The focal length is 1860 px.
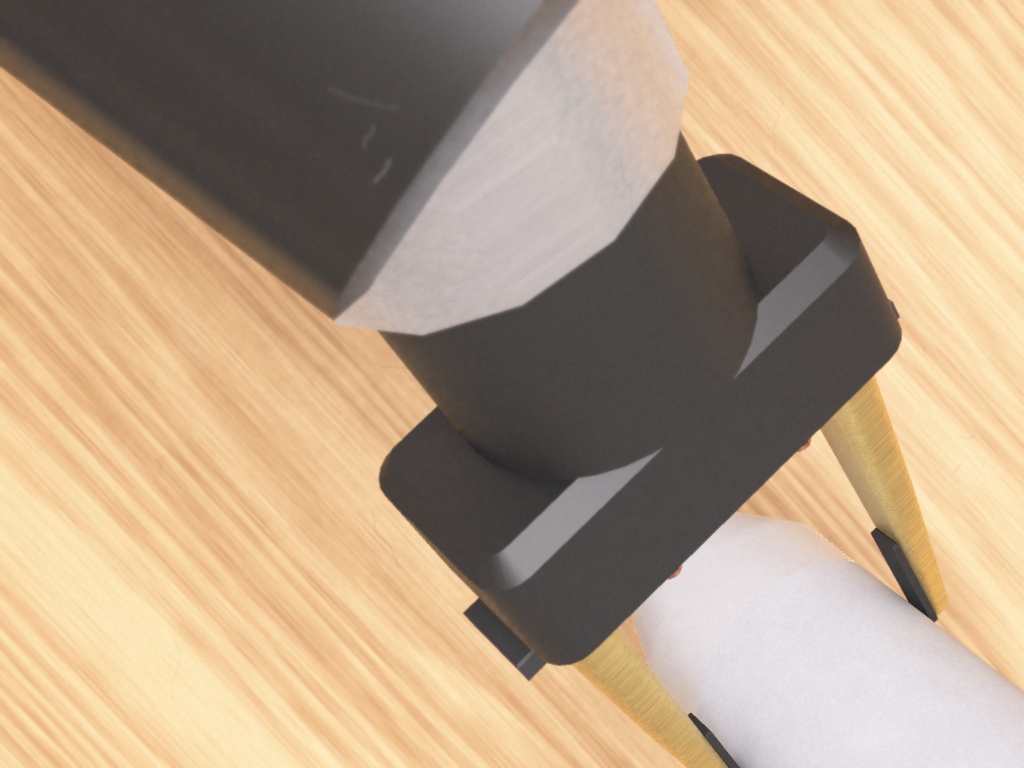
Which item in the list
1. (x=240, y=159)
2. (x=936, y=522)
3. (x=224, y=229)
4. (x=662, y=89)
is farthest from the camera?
(x=936, y=522)

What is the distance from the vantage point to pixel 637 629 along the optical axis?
458 mm

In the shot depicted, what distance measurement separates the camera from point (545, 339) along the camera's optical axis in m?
0.283

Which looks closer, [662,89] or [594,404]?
[662,89]

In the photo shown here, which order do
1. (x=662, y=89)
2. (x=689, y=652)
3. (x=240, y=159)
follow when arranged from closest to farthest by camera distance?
1. (x=240, y=159)
2. (x=662, y=89)
3. (x=689, y=652)

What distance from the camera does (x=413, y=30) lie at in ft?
0.656

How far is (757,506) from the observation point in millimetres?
599

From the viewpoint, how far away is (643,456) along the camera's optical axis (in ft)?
1.010

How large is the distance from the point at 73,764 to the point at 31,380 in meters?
0.125

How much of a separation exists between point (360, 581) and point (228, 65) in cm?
40.6

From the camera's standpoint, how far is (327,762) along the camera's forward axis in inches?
23.80

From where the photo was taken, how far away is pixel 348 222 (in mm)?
215

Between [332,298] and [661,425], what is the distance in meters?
0.088

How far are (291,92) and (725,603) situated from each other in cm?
24.8

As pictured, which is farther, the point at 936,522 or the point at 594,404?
the point at 936,522

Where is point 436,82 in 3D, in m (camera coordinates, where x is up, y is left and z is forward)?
(0.033, 0.008, 0.201)

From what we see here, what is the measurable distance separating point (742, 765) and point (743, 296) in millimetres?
154

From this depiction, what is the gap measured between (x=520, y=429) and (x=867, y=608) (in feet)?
0.480

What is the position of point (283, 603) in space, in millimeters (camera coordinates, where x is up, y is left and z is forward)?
(-71, 74, 601)

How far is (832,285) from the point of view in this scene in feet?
1.059

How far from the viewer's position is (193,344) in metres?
0.596

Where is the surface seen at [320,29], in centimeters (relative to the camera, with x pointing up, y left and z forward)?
(3.9, 2.1, 20.3)
